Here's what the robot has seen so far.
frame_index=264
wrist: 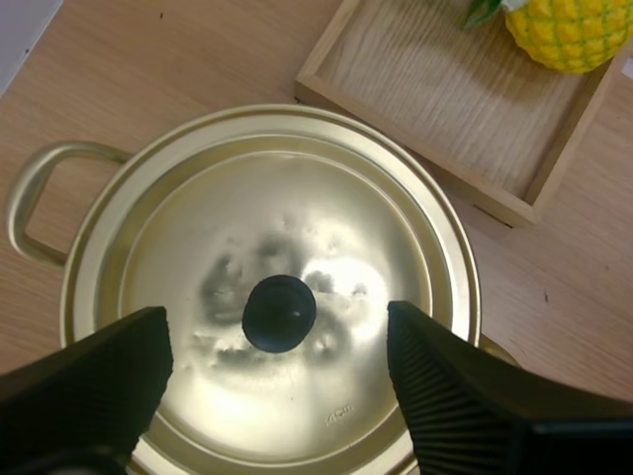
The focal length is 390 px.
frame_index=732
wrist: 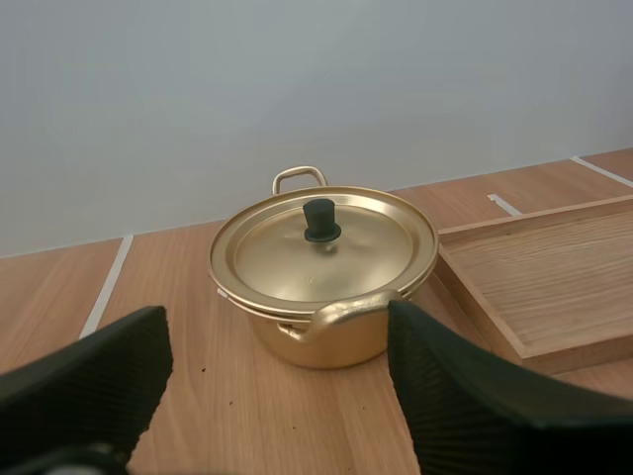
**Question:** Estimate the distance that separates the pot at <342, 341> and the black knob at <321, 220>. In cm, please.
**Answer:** approximately 8.6 centimeters

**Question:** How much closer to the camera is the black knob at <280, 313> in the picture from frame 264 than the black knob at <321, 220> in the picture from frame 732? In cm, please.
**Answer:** 13.5 centimeters

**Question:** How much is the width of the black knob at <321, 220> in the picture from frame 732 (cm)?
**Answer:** approximately 2.1 centimeters

